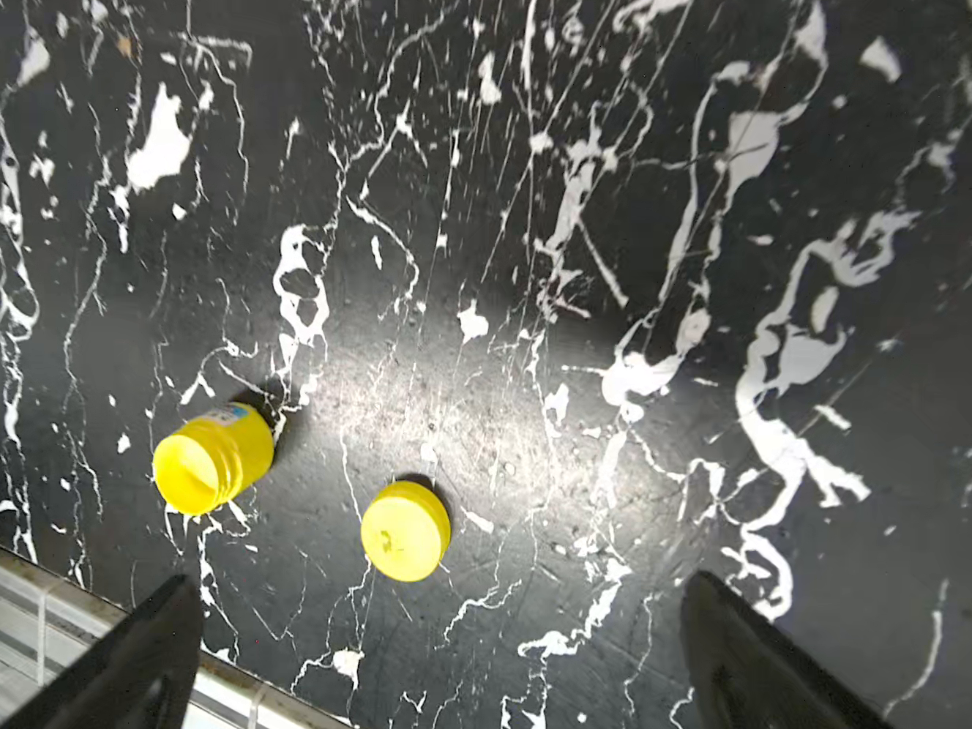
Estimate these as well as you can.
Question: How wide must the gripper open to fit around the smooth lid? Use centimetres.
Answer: 3.6 centimeters.

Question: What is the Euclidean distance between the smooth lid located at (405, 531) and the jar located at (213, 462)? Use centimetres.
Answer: 7.4 centimeters.

